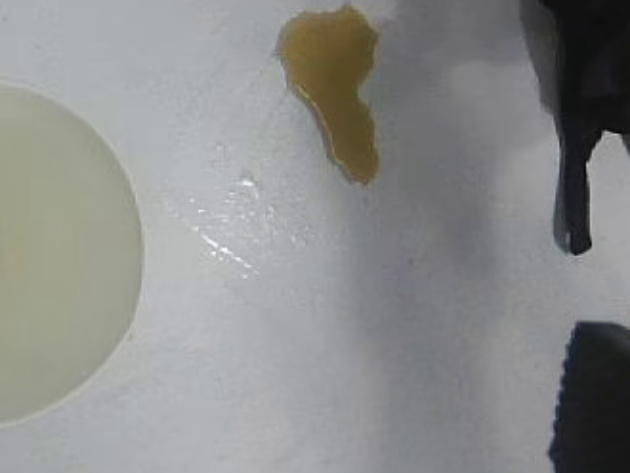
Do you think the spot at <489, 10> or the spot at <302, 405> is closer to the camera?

spot at <302, 405>

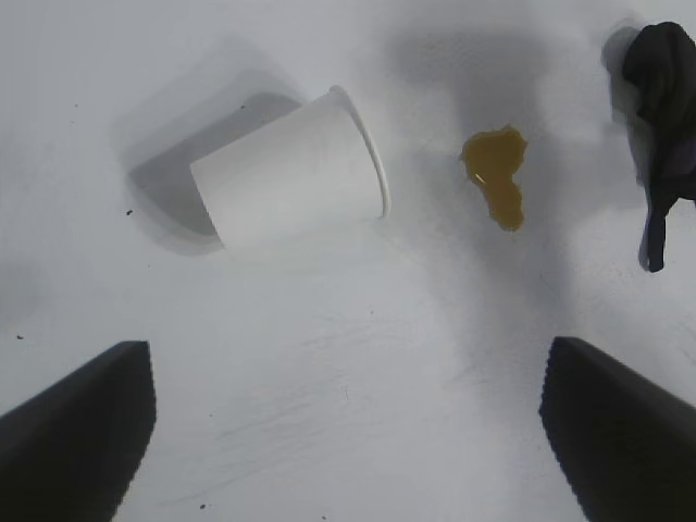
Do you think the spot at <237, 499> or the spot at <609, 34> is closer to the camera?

spot at <237, 499>

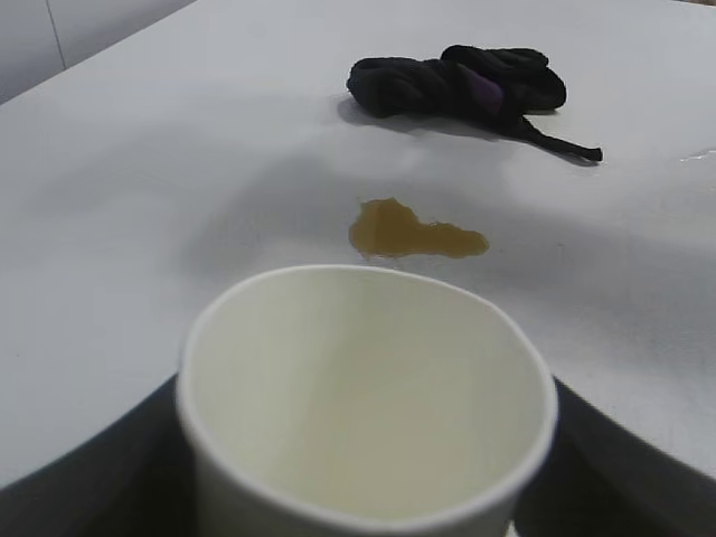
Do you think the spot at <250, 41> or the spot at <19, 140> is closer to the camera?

spot at <19, 140>

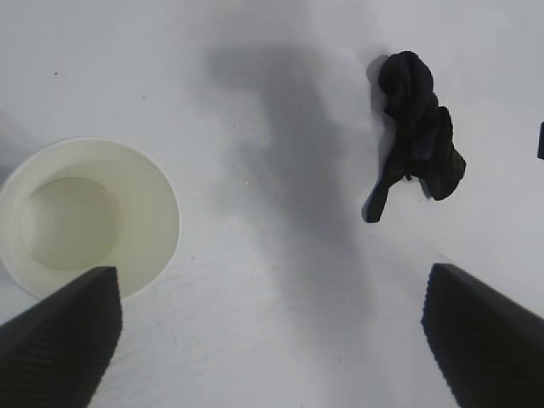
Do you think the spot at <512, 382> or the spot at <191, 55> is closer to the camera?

spot at <512, 382>

